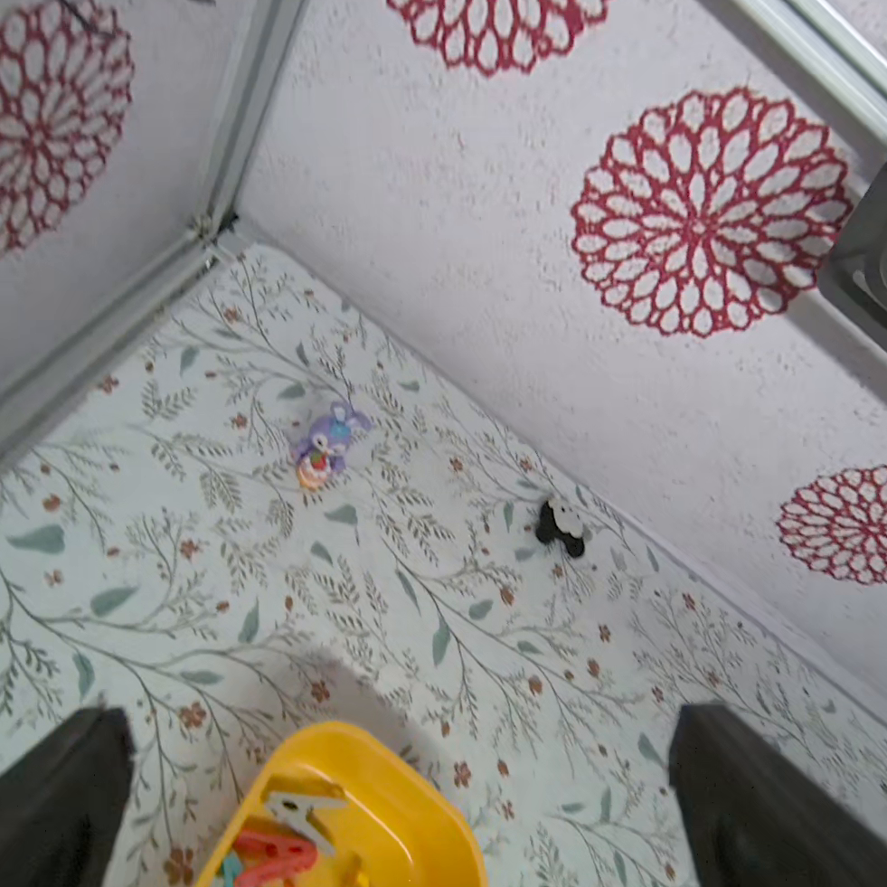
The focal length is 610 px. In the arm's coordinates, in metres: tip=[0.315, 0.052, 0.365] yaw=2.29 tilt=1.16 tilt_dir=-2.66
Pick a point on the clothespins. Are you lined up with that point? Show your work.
Clothespins: at (276, 853)
Where the gripper would land if lowered vertically: (125, 832)
Error right in the image ≈ 0.088 m
Error up in the image ≈ -0.009 m
Image right, in the arm's axes = (cos(yaw), sin(yaw)) = (cos(2.29), sin(2.29)) = (-0.659, 0.752)
Image up, in the arm's axes = (-sin(yaw), cos(yaw)) = (-0.752, -0.659)
Move = error right × image right + error up × image up = 0.088 × (-0.659, 0.752) + (-0.009) × (-0.752, -0.659) = (-0.051, 0.072) m
New position = tip + move = (0.315, 0.052) + (-0.051, 0.072) = (0.264, 0.124) m
Distance to move = √((-0.051)² + 0.072²) = 0.088 m
Lined up (within 0.02 m)? 0.088 ≥ 0.02, so no
